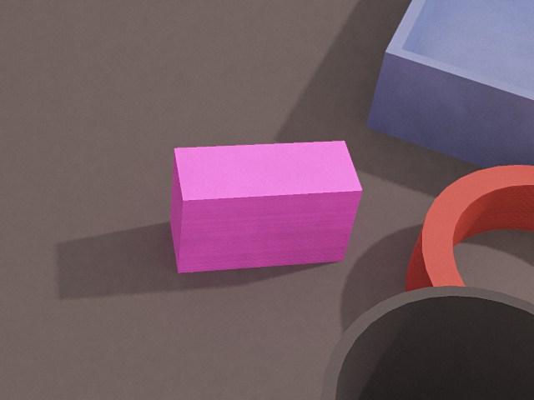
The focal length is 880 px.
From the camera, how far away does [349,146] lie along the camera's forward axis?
358 millimetres

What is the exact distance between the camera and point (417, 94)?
347 mm

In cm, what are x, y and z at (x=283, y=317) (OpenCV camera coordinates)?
(0.5, 4.0, 29.4)

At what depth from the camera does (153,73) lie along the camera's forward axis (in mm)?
376

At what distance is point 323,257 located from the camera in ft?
1.021

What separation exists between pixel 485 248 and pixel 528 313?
0.410 ft

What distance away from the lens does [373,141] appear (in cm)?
36.2

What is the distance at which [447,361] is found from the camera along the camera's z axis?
21.9cm

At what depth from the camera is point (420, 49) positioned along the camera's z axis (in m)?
0.406

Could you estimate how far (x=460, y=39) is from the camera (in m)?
0.416

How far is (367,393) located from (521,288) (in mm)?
121

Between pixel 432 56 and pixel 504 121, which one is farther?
pixel 432 56

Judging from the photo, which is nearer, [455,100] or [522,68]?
[455,100]

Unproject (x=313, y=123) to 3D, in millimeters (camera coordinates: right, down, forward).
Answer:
(19, -32, 365)

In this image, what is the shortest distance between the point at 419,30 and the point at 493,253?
11.7cm

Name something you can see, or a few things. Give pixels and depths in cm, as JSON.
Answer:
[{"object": "block", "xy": [262, 205], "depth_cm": 28.5}]

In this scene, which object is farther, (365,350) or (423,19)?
(423,19)

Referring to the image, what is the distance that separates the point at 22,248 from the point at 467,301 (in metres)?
0.163
